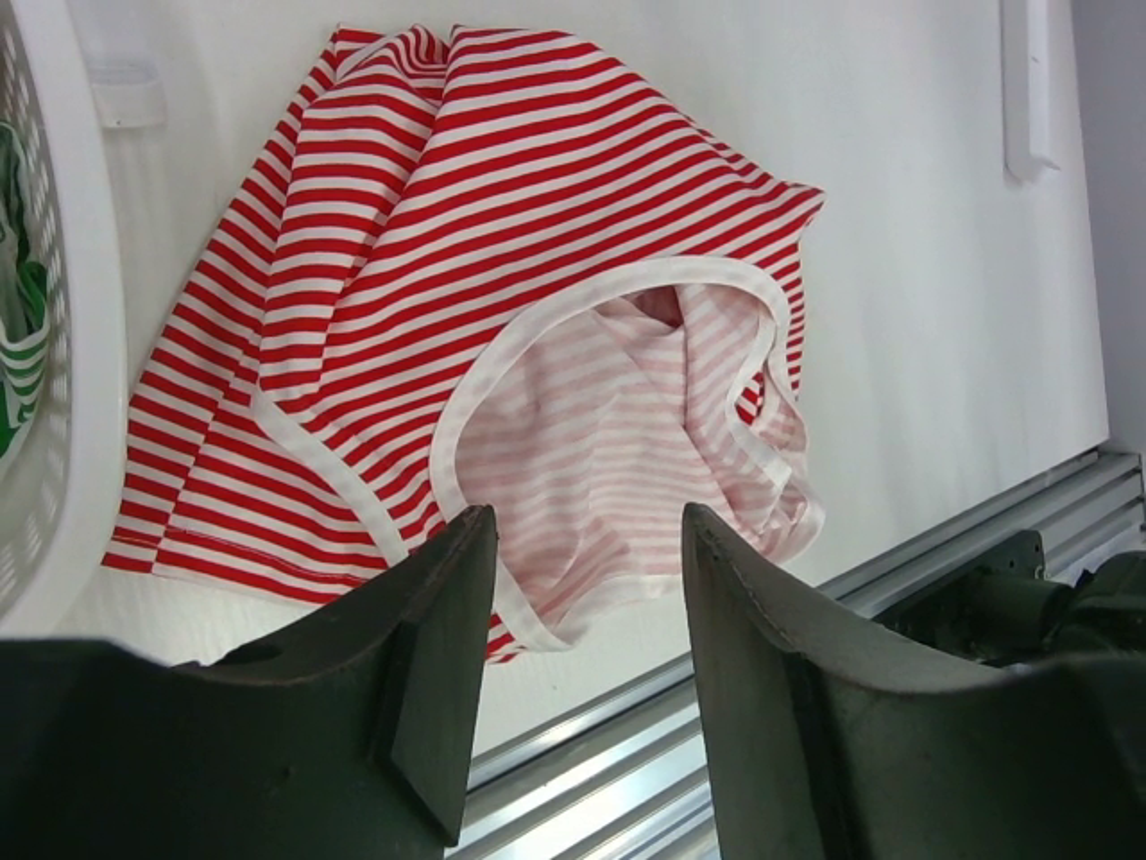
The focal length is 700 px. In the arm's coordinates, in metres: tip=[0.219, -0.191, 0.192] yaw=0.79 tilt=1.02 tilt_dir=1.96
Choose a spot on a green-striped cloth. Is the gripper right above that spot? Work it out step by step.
Green-striped cloth: at (22, 276)
Where the gripper would land: (393, 490)
Error right in the image ≈ -0.115 m
Error up in the image ≈ 0.068 m
Image right, in the arm's axes = (cos(yaw), sin(yaw)) = (cos(0.79), sin(0.79)) = (0.704, 0.710)
Image up, in the arm's axes = (-sin(yaw), cos(yaw)) = (-0.710, 0.704)
Move = error right × image right + error up × image up = -0.115 × (0.704, 0.710) + 0.068 × (-0.710, 0.704) = (-0.129, -0.034) m
Target = tip + move = (0.219, -0.191) + (-0.129, -0.034) = (0.090, -0.225) m
Distance to move = √((-0.129)² + (-0.034)²) = 0.133 m
Lined up (within 0.02 m)? 0.133 ≥ 0.02, so no
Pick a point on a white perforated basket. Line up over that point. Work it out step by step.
White perforated basket: at (61, 482)
Where the gripper would land: (393, 490)
Error right in the image ≈ -0.103 m
Error up in the image ≈ 0.007 m
Image right, in the arm's axes = (cos(yaw), sin(yaw)) = (cos(0.79), sin(0.79)) = (0.704, 0.710)
Image up, in the arm's axes = (-sin(yaw), cos(yaw)) = (-0.710, 0.704)
Move = error right × image right + error up × image up = -0.103 × (0.704, 0.710) + 0.007 × (-0.710, 0.704) = (-0.077, -0.068) m
Target = tip + move = (0.219, -0.191) + (-0.077, -0.068) = (0.142, -0.259) m
Distance to move = √((-0.077)² + (-0.068)²) = 0.103 m
Lined up before moving (within 0.02 m)? 0.103 ≥ 0.02, so no
